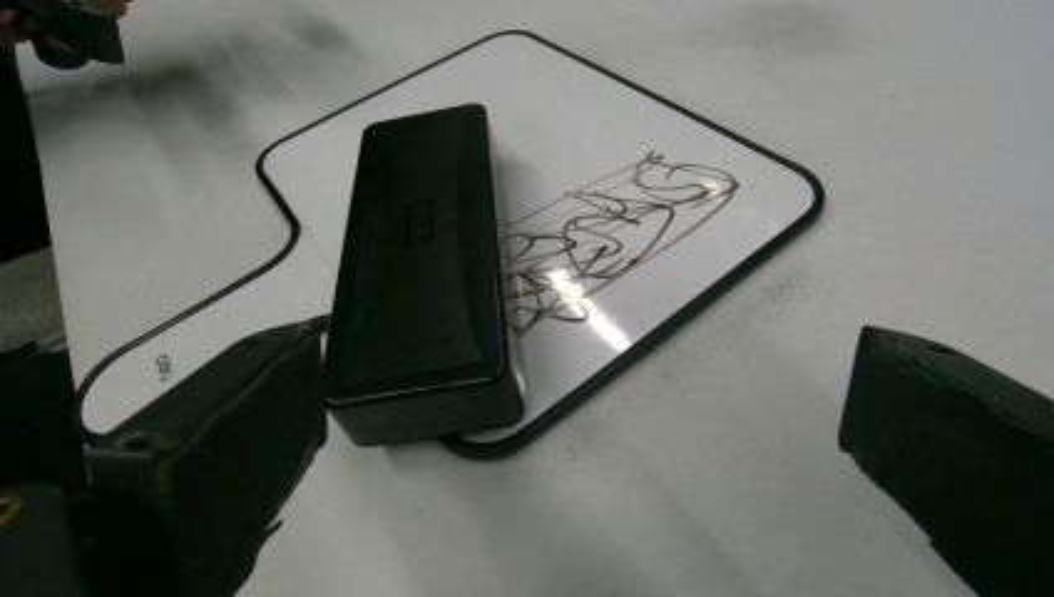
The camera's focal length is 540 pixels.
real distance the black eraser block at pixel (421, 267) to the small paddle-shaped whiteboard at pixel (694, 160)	12cm
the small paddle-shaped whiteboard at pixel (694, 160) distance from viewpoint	21cm
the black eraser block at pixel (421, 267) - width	5cm
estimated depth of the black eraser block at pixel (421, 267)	16cm
